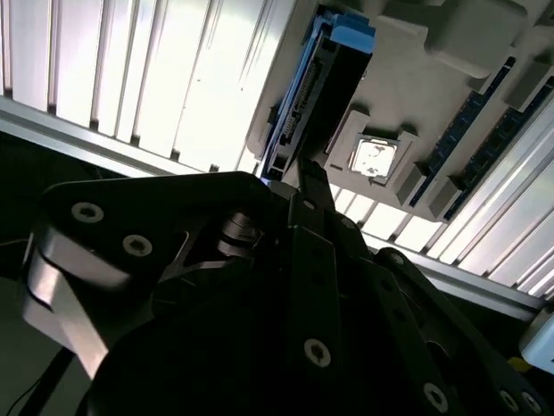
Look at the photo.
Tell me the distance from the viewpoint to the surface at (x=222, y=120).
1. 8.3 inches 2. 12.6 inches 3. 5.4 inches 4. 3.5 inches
2
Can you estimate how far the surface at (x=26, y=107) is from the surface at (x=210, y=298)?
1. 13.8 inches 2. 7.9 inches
1
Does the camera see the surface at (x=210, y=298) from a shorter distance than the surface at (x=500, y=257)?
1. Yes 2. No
1
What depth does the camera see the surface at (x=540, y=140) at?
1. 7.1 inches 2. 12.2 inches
2
